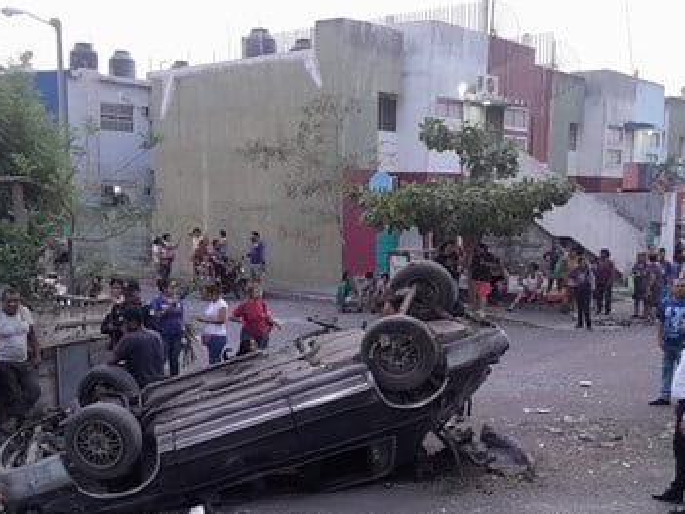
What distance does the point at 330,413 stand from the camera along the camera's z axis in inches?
294

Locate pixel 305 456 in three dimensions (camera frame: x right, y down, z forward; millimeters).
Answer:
(-292, 1565, 7575)

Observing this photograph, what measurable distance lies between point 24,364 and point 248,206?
55.5 feet

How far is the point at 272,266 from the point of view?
26007mm

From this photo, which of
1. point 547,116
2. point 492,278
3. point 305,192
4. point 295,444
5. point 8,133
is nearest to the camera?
point 295,444

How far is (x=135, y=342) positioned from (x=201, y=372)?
0.81m

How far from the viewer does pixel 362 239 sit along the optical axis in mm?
24529

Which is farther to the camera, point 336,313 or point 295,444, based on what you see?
point 336,313

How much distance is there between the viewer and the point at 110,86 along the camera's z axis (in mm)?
31598

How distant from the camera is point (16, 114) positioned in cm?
1543

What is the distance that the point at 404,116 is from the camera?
25.9 metres

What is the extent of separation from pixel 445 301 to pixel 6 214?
7.80 metres

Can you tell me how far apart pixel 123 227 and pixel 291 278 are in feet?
26.4

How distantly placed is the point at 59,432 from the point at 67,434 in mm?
1008

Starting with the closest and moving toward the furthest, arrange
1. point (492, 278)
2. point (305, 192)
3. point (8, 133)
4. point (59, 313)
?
point (59, 313) < point (8, 133) < point (492, 278) < point (305, 192)

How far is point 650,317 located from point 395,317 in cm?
1363

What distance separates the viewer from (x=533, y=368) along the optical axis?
14.2 m

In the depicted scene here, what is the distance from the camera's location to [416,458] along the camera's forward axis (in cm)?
829

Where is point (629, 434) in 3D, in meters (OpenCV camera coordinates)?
(3.05, 1.88, 10.19)

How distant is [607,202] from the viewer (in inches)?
1064

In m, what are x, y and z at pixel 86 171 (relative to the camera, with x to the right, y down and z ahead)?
(-7.99, -2.67, 30.79)

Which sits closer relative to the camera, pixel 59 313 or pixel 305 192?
pixel 59 313

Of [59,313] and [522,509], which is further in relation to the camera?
[59,313]
